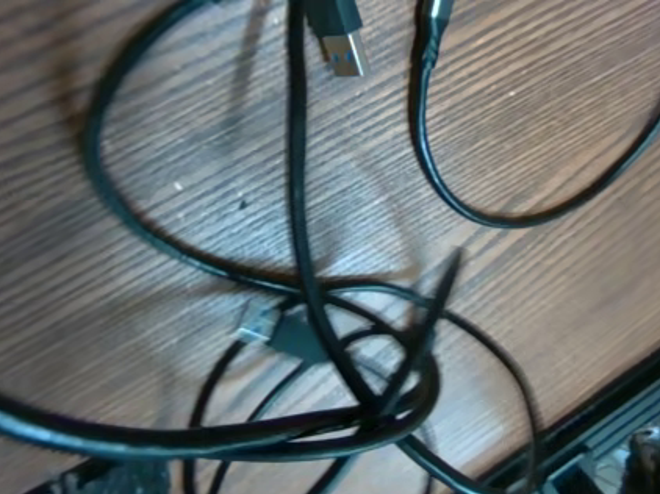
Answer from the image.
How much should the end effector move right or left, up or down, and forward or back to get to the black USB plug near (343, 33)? Left 17 millimetres / up 72 millimetres / forward 98 millimetres
